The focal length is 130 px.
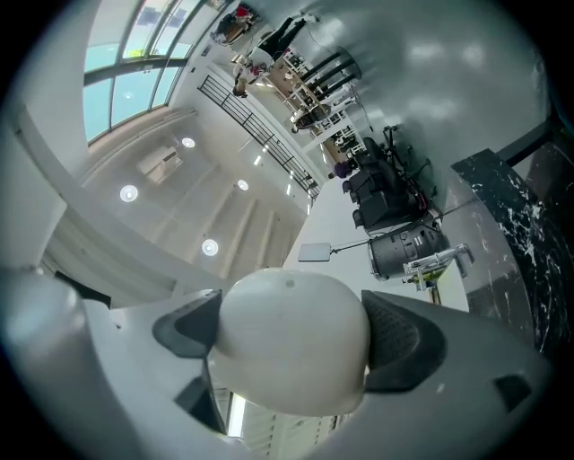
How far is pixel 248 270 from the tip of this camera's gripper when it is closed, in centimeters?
679.0

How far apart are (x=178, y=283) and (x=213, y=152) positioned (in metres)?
7.521

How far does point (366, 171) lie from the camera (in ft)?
6.005

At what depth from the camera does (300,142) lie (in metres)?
5.703

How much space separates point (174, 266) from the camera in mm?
1150

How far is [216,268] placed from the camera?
510.3cm

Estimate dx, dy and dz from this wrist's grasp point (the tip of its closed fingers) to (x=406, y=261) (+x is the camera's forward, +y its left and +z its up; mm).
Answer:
(1161, -1417, -360)

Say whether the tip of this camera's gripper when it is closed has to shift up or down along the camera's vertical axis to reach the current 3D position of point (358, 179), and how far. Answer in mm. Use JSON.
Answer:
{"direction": "up", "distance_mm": 850}

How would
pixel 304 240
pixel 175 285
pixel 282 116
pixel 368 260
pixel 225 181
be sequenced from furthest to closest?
pixel 225 181 > pixel 282 116 > pixel 304 240 > pixel 368 260 > pixel 175 285

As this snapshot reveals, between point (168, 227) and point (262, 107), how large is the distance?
596.6 cm

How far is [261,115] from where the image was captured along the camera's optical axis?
464.3cm

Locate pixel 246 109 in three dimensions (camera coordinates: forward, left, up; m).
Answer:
(4.593, 1.789, 5.080)

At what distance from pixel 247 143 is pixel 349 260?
678.0 centimetres

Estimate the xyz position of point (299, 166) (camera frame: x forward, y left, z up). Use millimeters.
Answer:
(6885, -614, 3244)

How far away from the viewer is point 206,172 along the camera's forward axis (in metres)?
5.894

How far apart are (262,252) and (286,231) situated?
2.451 metres

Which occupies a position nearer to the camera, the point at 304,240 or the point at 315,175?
the point at 304,240

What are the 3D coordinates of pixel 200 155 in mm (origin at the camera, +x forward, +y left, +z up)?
(5787, 4501, 3670)

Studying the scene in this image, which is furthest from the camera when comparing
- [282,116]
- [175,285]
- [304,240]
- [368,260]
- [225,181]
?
[225,181]

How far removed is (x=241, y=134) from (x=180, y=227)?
16.330ft

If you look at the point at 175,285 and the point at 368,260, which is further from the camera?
the point at 368,260

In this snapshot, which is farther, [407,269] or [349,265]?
[349,265]

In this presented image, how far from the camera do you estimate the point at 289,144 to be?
562.3 cm

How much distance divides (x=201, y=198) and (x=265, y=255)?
171.31 inches

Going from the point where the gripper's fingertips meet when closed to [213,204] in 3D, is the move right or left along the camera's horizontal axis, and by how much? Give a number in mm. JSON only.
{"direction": "left", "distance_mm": 3485}

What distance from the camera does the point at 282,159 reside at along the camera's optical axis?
6.599m

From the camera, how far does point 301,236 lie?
380.2 cm
